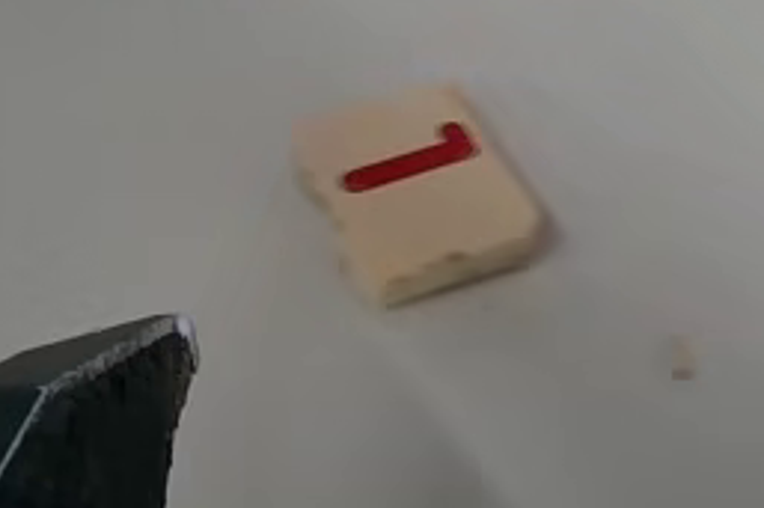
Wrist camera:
Side to side, the width of the number tile seen at [432, 212] is about 27 mm.
In camera coordinates, the number tile seen at [432, 212] has a depth of 163 mm.
